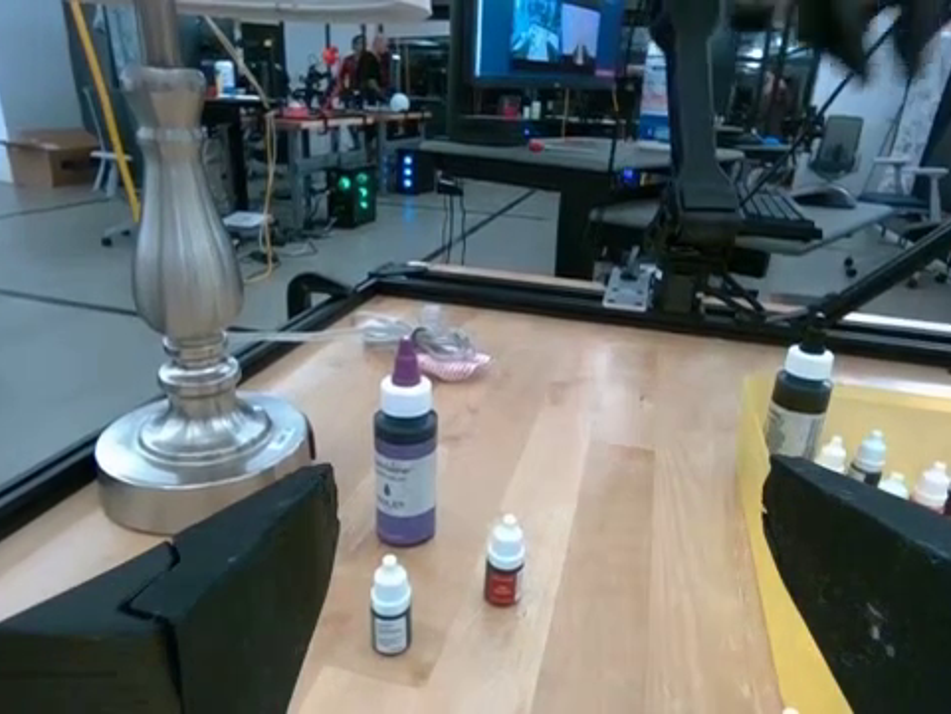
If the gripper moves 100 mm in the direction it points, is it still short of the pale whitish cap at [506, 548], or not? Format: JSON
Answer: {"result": true}
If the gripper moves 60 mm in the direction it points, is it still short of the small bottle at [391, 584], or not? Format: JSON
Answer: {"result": true}
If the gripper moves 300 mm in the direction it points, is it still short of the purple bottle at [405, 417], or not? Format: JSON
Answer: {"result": false}
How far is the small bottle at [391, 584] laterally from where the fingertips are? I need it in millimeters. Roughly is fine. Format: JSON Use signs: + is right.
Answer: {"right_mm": -53}
